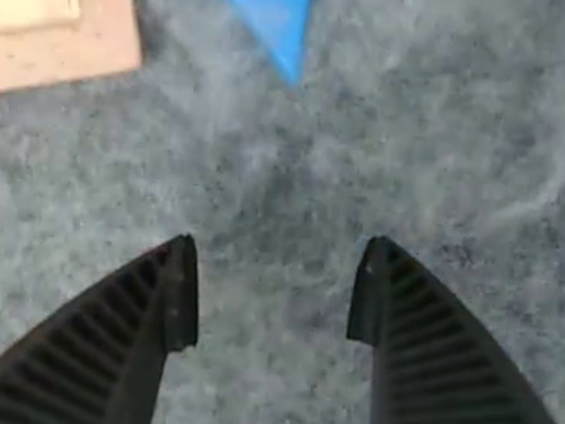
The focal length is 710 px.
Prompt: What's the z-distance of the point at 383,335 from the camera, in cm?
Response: 10.8 centimetres.

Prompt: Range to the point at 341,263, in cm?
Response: 15.2 centimetres.

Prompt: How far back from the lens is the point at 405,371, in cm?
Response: 10.0 centimetres.

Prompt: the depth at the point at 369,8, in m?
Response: 0.144 metres.

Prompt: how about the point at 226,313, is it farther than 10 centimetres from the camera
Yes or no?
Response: Yes.

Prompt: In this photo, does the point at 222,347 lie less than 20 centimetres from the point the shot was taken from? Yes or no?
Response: Yes.

